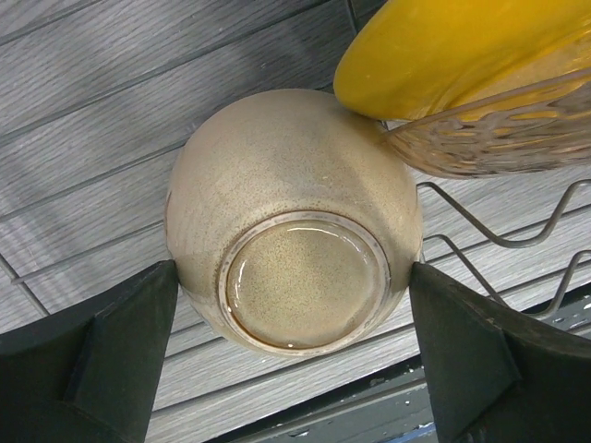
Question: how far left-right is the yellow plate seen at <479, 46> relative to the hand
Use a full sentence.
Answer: The side offset from the fingertips to the yellow plate seen at <479, 46> works out to 1.7 in right.

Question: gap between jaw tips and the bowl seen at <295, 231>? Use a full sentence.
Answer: The distance separating the bowl seen at <295, 231> from the fingertips is 1.3 in.

